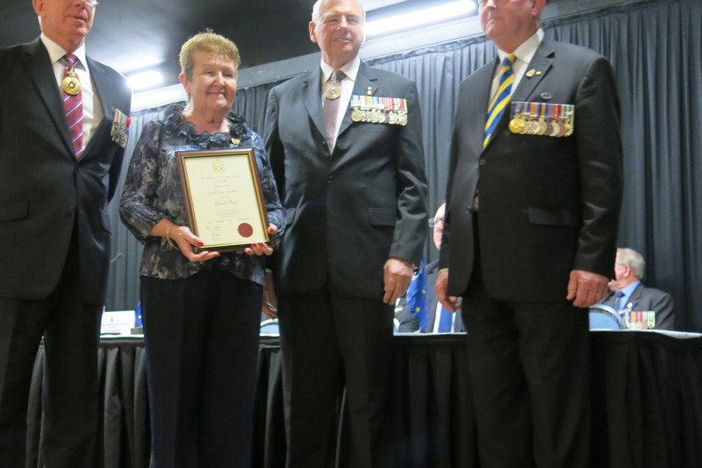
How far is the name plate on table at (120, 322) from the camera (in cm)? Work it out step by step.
Endpoints: (101, 322), (135, 322)
Physical size ≈ 18.0 cm
Size in the image = 135 - 101 = 34 px
Focal length ≈ 780 px
Depth = focal length * physical size / size in the image = 780 * 18.0 / 34 = 412.9 cm
